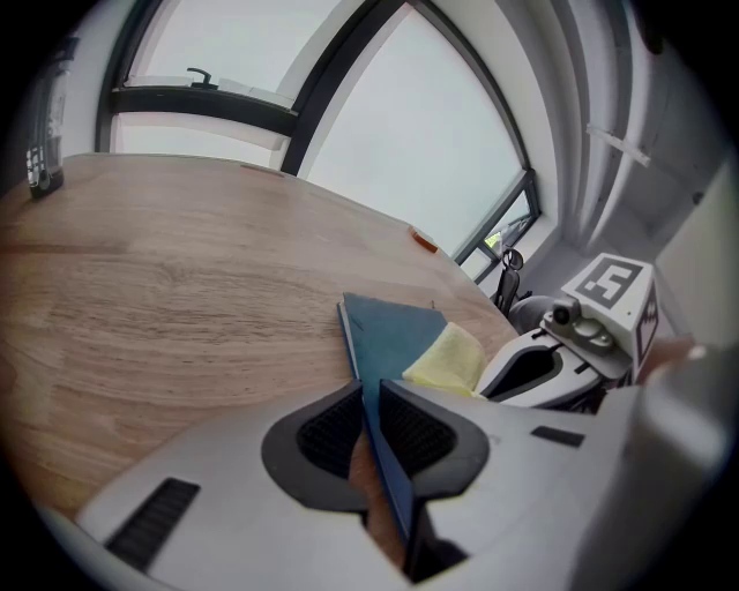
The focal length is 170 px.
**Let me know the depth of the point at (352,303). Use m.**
From where the picture was taken, the point at (352,303) is about 0.154 m away.

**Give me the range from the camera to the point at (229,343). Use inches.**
In camera coordinates, the point at (229,343) has a depth of 3.5 in.

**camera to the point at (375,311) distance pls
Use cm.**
The point at (375,311) appears at a camera distance of 16.2 cm.

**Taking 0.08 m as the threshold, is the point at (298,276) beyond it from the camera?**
Yep

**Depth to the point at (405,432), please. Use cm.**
Seen from the camera, the point at (405,432) lies at a depth of 7.8 cm.

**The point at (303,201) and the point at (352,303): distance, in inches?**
The direct distance between the point at (303,201) and the point at (352,303) works out to 10.9 in.

